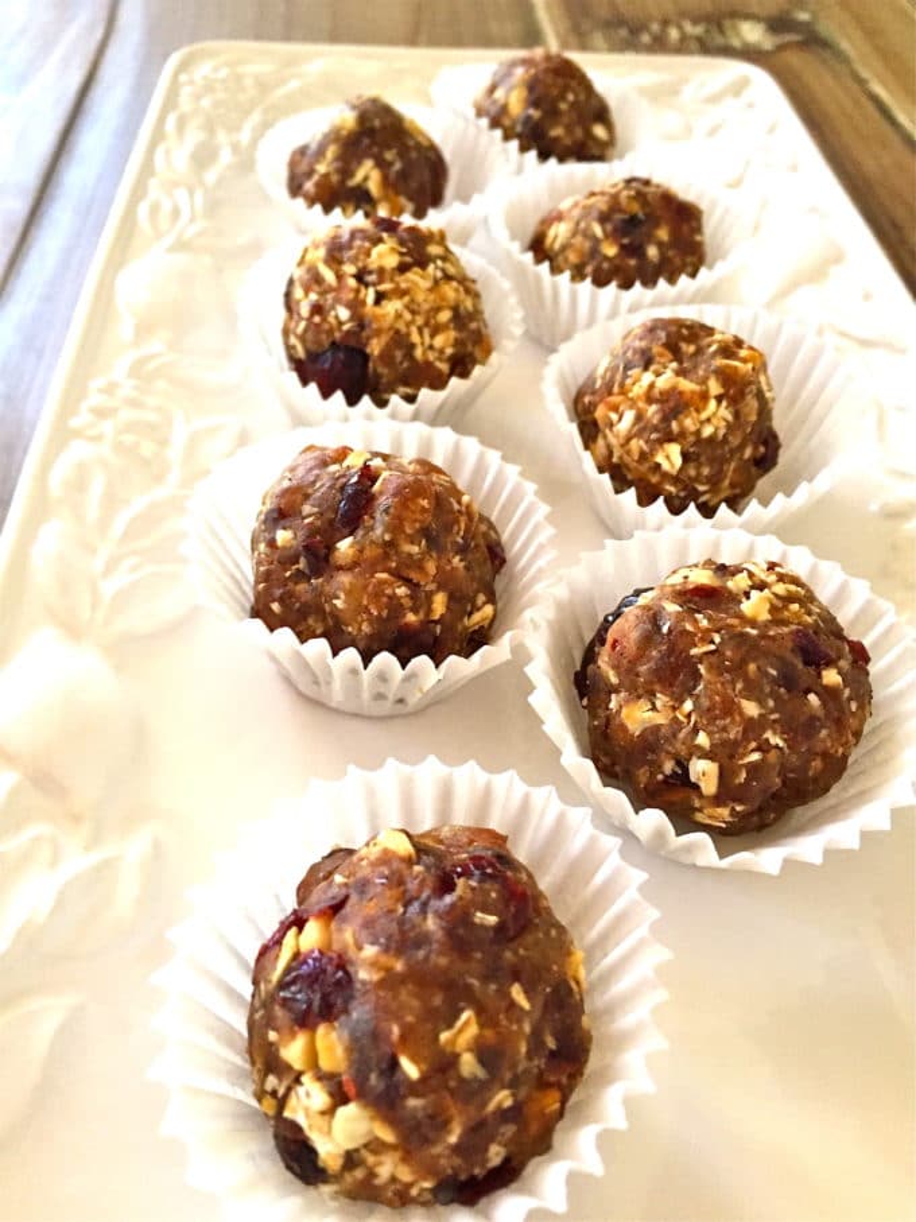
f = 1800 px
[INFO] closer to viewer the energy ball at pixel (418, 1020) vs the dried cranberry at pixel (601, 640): The energy ball.
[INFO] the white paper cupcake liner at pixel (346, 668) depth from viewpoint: 0.221m.
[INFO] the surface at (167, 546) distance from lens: 0.246m.
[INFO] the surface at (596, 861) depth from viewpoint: 0.205m.
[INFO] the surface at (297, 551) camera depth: 0.222m.
